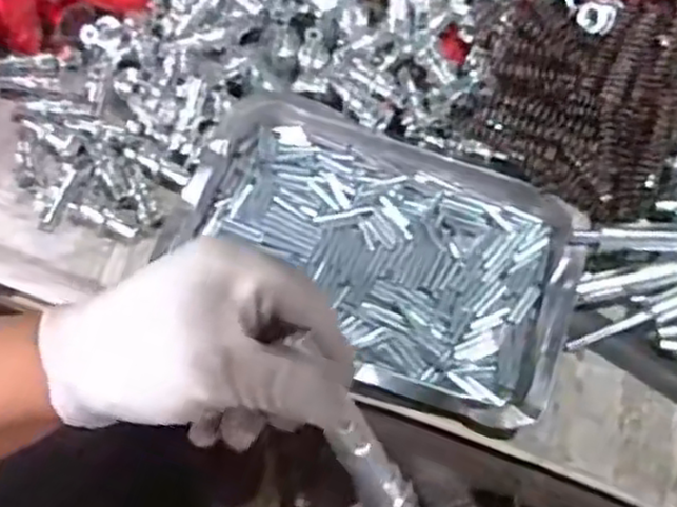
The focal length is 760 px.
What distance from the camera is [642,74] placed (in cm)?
48.6

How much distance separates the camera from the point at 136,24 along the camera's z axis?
1.848ft

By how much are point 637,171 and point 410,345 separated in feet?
0.623

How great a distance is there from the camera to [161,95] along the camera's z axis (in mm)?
529

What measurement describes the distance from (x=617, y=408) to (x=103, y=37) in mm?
442

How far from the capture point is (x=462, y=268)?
50.6 centimetres

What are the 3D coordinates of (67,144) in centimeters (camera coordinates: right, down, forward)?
(-18.9, -7.6, 52.8)

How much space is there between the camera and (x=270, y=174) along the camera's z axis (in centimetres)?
52.5

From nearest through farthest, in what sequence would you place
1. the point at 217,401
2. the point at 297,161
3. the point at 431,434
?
the point at 217,401
the point at 431,434
the point at 297,161

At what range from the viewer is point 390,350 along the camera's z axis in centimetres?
48.0

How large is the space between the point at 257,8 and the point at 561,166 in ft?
0.799

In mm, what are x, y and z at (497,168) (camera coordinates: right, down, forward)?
(109, -58, 519)

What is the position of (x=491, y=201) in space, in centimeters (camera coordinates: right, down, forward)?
(10.6, -3.6, 52.5)

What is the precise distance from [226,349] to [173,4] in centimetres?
35.3

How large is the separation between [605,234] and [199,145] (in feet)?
0.917

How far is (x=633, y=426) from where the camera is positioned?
0.469m

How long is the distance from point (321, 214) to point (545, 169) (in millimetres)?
154

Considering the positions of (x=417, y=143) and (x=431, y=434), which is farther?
(x=417, y=143)

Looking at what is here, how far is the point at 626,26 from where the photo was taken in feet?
1.624

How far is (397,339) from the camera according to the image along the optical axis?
48.4 cm

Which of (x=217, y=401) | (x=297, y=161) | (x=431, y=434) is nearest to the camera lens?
(x=217, y=401)

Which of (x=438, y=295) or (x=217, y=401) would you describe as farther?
(x=438, y=295)
